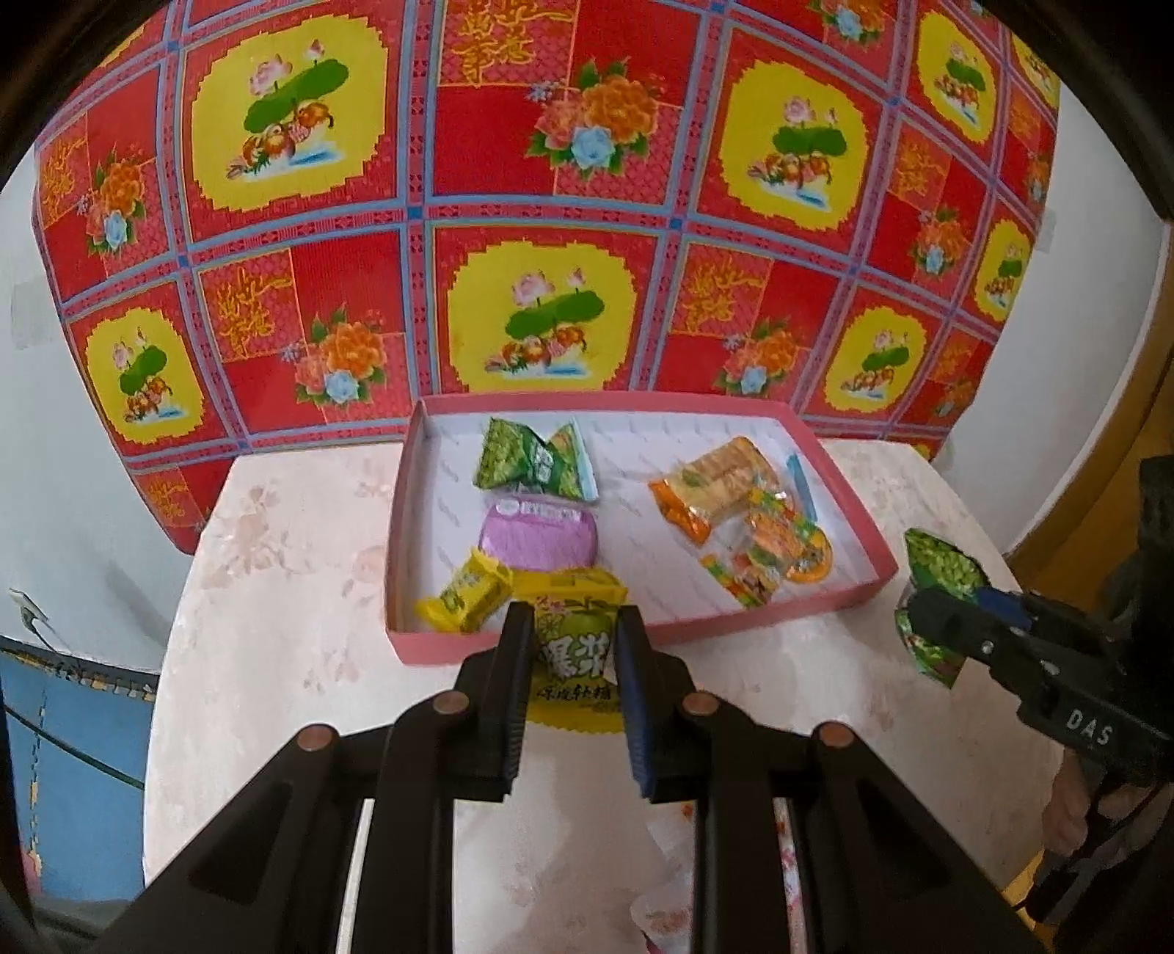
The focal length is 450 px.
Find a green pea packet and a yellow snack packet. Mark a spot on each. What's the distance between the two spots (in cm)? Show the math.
Green pea packet: at (515, 459), depth ≈ 25.3 cm
Yellow snack packet: at (478, 588), depth ≈ 20.0 cm
Difference across the image ≈ 6.5 cm
Depth difference = 25.3 − 20.0 = 5.3 cm
Distance = √(difference across the image² + depth difference²) = √(6.5² + 5.3²) = 8.4 cm
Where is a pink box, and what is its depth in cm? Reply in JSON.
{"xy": [637, 435], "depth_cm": 32.4}
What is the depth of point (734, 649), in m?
0.210
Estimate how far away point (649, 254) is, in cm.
23.6
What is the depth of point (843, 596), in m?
0.214
